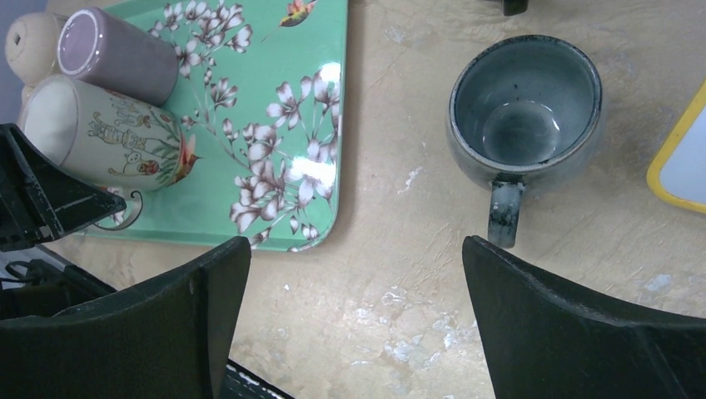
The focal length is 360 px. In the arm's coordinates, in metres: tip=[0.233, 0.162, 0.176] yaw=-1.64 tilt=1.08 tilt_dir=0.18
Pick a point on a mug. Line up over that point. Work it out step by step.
Mug: pixel (525, 104)
Spot straight below the gripper: (442, 246)
Offset right in the image ≈ 0.069 m
Offset up in the image ≈ 0.106 m
Image right, in the arm's axes = (cos(yaw), sin(yaw)) = (cos(-1.64), sin(-1.64)) = (-0.069, -0.998)
Image up, in the arm's axes = (-sin(yaw), cos(yaw)) = (0.998, -0.069)
Move = offset right · image right + offset up · image up = 0.069 · (-0.069, -0.998) + 0.106 · (0.998, -0.069) = (0.101, -0.076) m
New position = tip + move = (0.233, 0.162) + (0.101, -0.076) = (0.334, 0.086) m
Distance to move = √(0.101² + (-0.076)²) = 0.126 m
Lined up to begin with (within 0.02 m)? 0.126 ≥ 0.02, so no
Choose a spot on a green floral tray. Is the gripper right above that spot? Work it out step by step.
Green floral tray: pixel (256, 101)
Spot straight below the gripper: (442, 246)
Offset right in the image ≈ -0.190 m
Offset up in the image ≈ 0.154 m
Image right, in the arm's axes = (cos(yaw), sin(yaw)) = (cos(-1.64), sin(-1.64)) = (-0.069, -0.998)
Image up, in the arm's axes = (-sin(yaw), cos(yaw)) = (0.998, -0.069)
Move = offset right · image right + offset up · image up = -0.190 · (-0.069, -0.998) + 0.154 · (0.998, -0.069) = (0.167, 0.179) m
New position = tip + move = (0.233, 0.162) + (0.167, 0.179) = (0.400, 0.341) m
Distance to move = √(0.167² + 0.179²) = 0.245 m
Lined up (within 0.02 m)? 0.245 ≥ 0.02, so no
